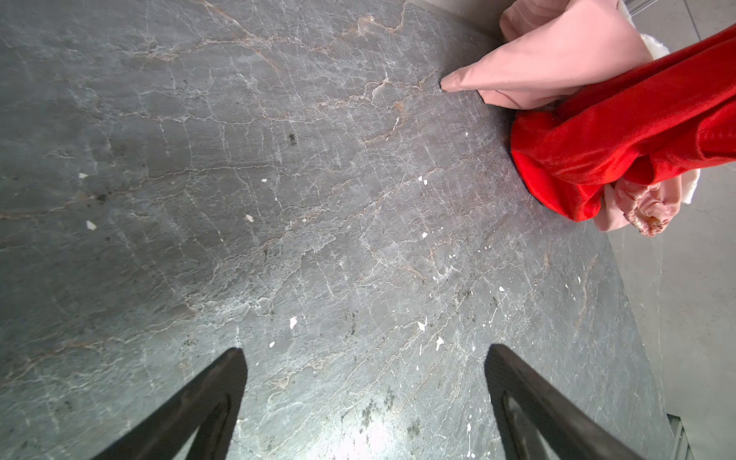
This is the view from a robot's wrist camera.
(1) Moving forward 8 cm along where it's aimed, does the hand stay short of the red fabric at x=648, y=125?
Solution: Yes.
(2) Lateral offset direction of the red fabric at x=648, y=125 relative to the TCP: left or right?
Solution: Right.
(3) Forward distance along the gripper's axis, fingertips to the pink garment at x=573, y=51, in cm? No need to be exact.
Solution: 24 cm.
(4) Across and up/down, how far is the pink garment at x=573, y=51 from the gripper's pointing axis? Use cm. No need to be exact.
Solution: 21 cm right, 11 cm up.
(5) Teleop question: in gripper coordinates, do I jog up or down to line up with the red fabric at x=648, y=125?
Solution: Up.
